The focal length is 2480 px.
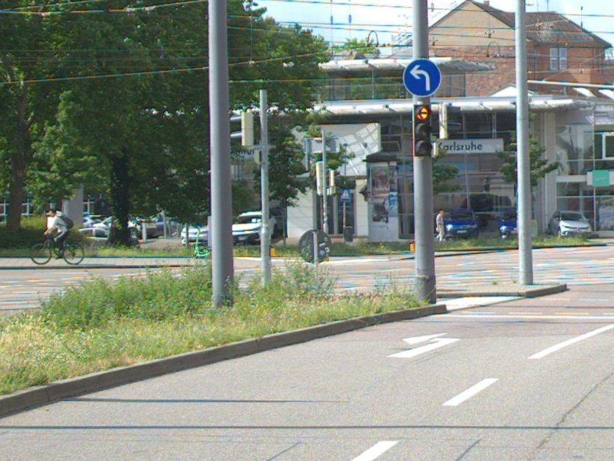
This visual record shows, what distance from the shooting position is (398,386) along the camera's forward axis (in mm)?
20387

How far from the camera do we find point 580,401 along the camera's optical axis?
62.6 feet

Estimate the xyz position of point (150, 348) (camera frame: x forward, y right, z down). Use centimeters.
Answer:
(2290, -143, 108)

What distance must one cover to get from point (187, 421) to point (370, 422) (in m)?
1.26

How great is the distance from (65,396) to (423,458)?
485 cm

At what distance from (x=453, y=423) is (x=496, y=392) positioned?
2.45m

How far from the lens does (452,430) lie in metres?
16.6

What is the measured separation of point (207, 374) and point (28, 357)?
64.4 inches

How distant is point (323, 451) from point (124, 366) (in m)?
6.29

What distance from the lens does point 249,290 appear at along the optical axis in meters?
32.9

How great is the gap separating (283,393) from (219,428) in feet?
9.18

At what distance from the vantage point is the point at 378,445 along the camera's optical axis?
51.3ft

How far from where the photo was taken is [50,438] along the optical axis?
16.0m

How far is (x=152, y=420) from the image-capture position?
56.6 feet

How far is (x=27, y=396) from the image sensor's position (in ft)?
59.7

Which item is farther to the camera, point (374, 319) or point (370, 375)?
point (374, 319)

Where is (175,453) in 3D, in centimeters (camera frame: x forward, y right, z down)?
(1509, -80, 134)

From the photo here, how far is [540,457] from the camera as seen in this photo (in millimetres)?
14898

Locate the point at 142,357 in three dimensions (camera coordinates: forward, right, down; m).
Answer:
(21.82, -1.43, 1.11)
